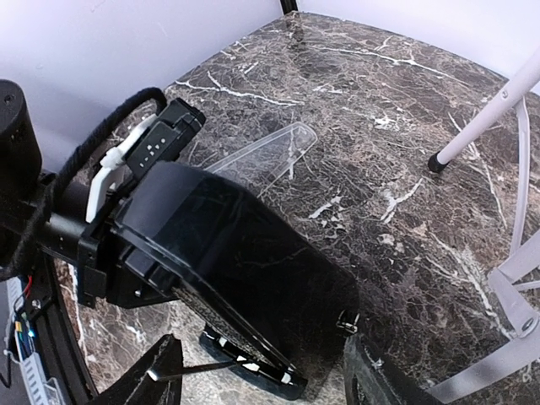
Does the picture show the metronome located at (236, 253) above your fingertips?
Yes
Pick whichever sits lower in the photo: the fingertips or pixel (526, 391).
Pixel (526, 391)
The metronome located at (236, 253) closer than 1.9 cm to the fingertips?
No
